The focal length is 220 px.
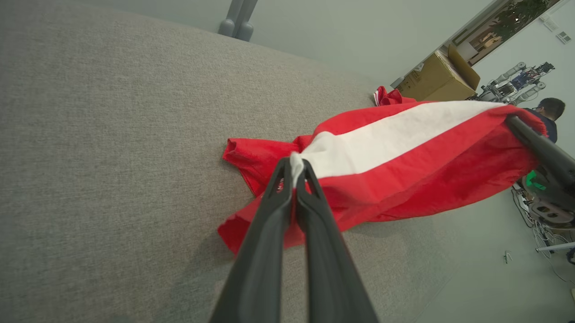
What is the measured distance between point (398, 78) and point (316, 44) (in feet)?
1.80

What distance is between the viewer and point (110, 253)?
0.14 m

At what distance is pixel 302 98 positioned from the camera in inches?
12.65

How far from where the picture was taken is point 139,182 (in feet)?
0.53

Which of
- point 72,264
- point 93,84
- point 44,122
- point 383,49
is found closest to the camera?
point 72,264

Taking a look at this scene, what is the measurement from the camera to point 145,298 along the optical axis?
0.453 ft

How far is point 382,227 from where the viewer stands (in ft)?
0.94

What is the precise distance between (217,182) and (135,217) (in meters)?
0.07

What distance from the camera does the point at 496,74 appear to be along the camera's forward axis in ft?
7.61

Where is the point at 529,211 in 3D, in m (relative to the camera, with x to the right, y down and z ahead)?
(2.010, 0.419, 1.740)

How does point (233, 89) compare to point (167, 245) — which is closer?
point (167, 245)

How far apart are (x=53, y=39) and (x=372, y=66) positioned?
0.94 meters

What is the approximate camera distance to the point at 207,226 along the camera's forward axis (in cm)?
17.5

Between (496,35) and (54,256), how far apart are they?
448.4 cm

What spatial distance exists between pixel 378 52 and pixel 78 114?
91.7 cm

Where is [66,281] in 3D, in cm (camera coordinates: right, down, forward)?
(-12.9, 7.0, 12.1)

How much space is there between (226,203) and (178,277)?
0.06 metres

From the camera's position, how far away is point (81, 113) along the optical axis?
0.16 m

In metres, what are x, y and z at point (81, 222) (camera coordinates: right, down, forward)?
(-0.132, 0.039, 0.136)

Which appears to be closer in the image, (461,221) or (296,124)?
(296,124)

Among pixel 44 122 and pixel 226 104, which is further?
pixel 226 104

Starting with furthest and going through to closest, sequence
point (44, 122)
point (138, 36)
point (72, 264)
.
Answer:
point (138, 36)
point (44, 122)
point (72, 264)

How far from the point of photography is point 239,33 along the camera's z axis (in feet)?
1.84
